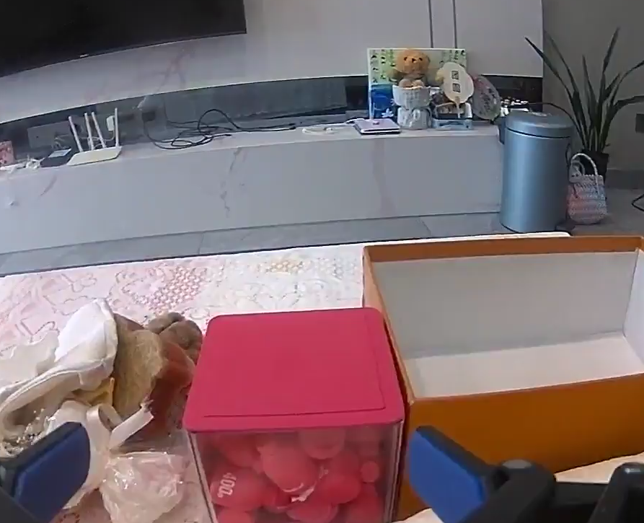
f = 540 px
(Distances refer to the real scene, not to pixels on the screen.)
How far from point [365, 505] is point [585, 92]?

Around 203.3 centimetres.

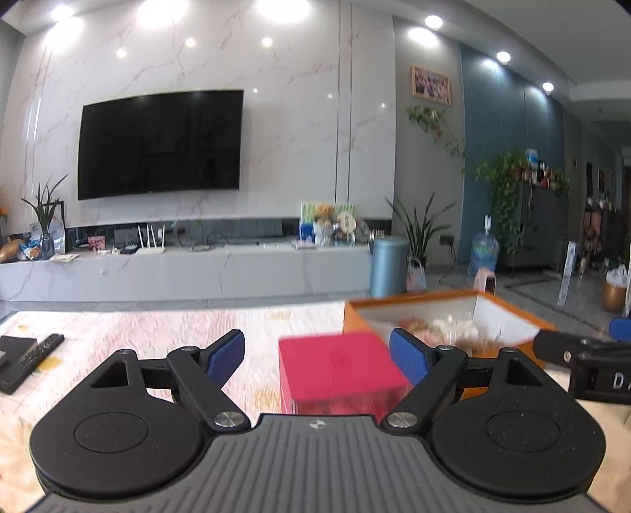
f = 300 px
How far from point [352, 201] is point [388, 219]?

Around 32.4 centimetres.

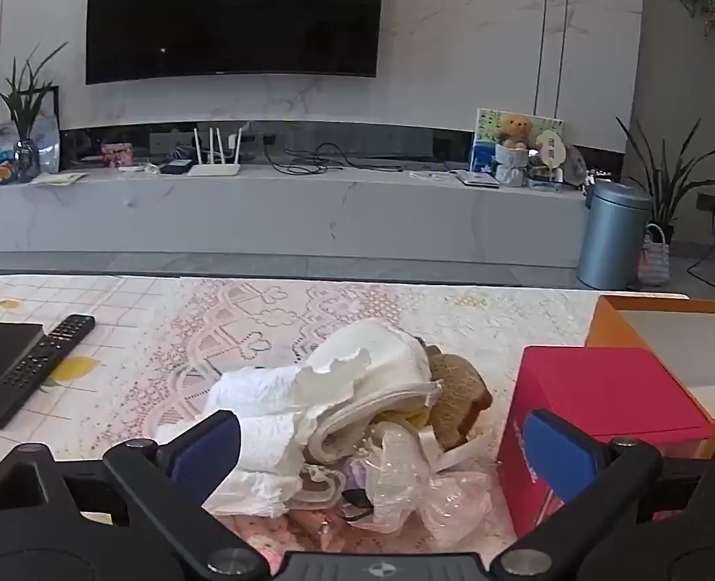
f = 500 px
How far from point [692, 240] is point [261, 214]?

Around 208.0 centimetres.

